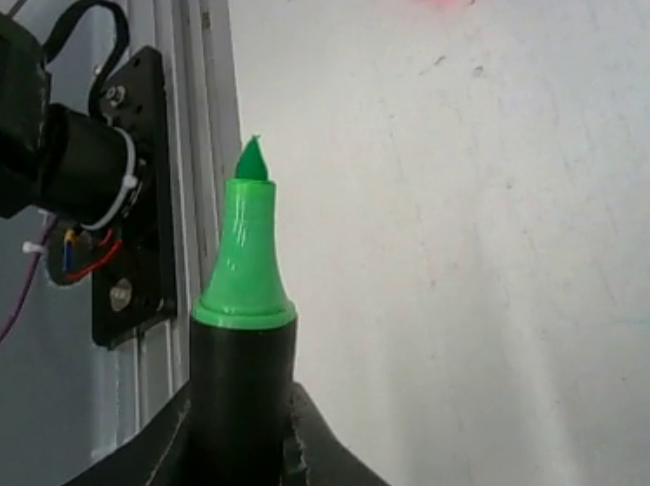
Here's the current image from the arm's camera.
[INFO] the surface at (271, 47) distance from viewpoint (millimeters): 386
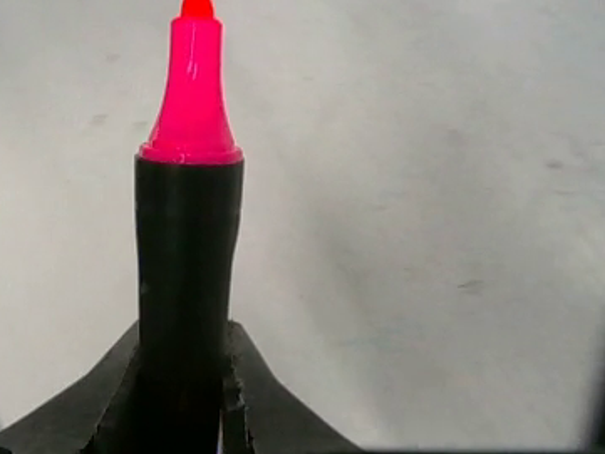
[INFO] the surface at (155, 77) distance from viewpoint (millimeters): 267
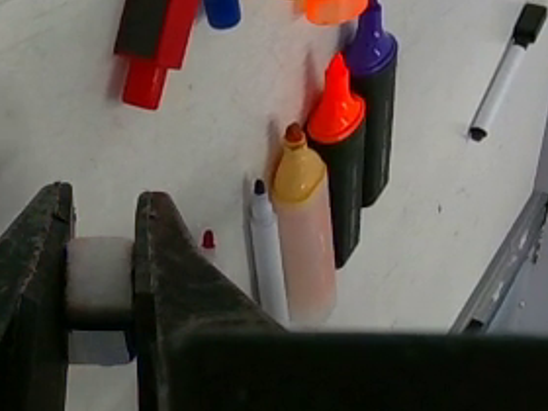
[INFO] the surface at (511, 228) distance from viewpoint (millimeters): 774
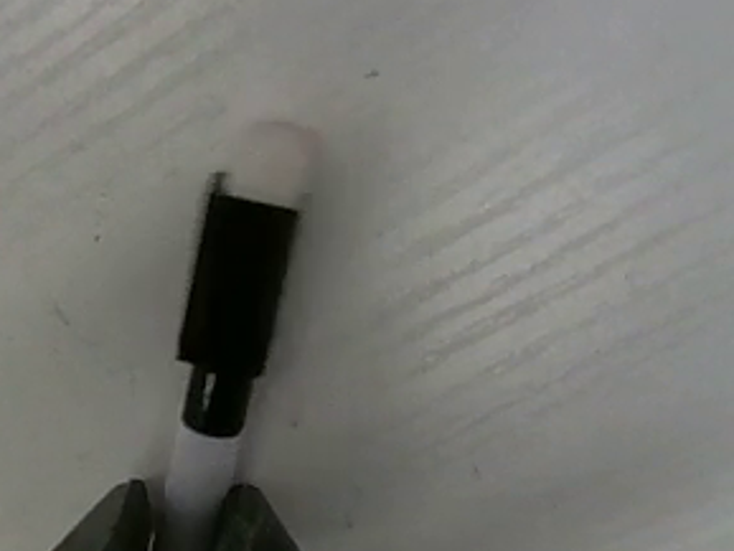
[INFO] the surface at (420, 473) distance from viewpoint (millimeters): 145
